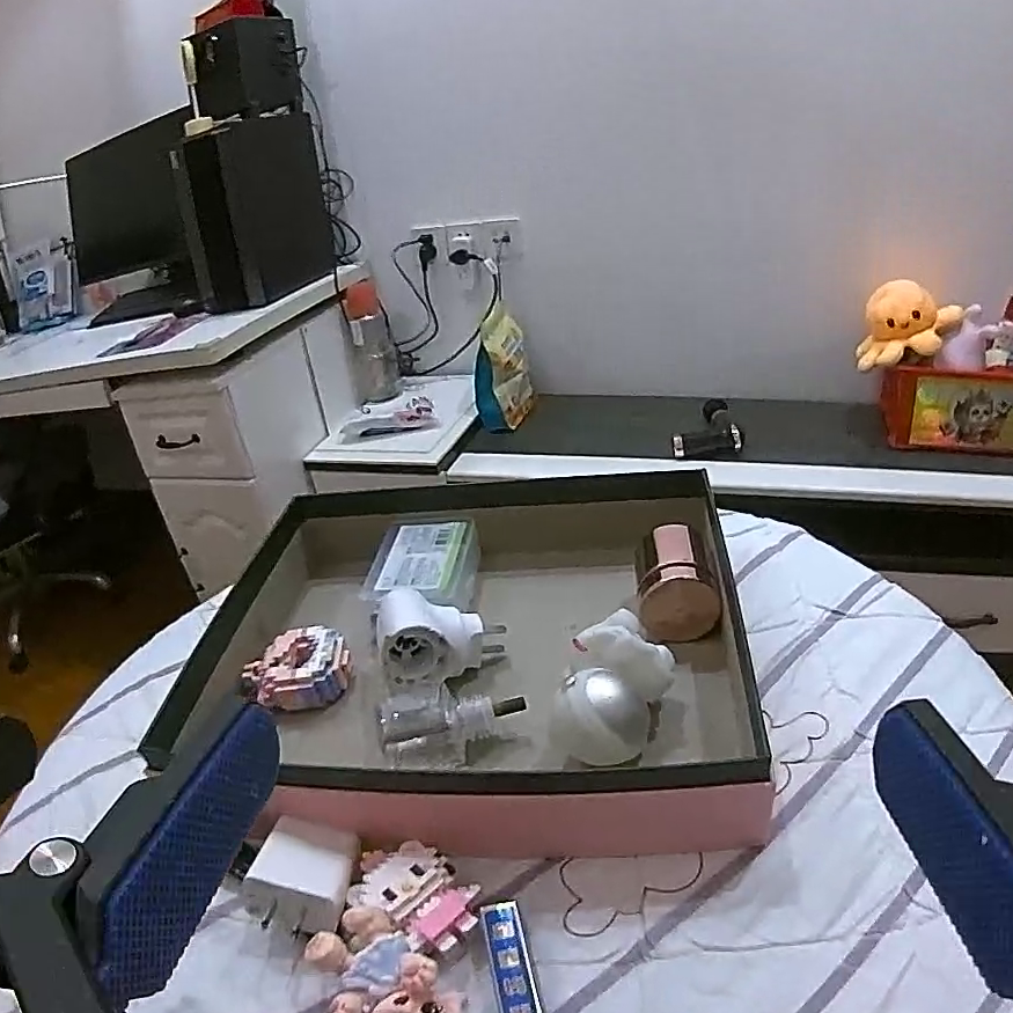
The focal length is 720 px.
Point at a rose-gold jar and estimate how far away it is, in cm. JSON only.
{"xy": [677, 586], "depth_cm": 37.0}
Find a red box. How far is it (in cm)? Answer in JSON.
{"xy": [929, 408], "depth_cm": 114.3}
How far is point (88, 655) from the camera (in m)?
1.500
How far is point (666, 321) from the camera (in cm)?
140.4
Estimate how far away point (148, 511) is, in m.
2.102
